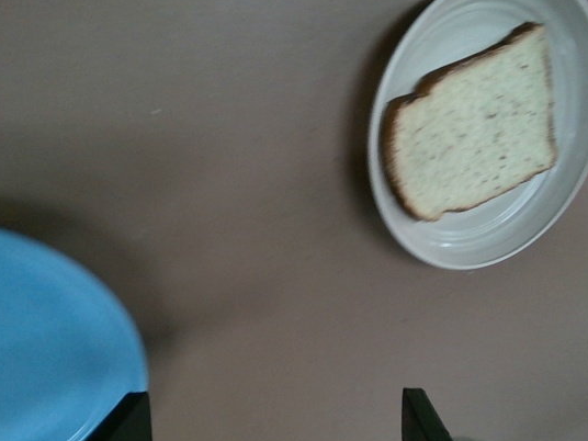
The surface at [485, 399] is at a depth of 40.8 cm.
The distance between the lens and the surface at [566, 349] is 42.9 cm.
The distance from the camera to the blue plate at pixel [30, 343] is 23.9 cm.
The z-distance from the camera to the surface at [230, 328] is 28.9 cm.
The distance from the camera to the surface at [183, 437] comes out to 30.3 cm.
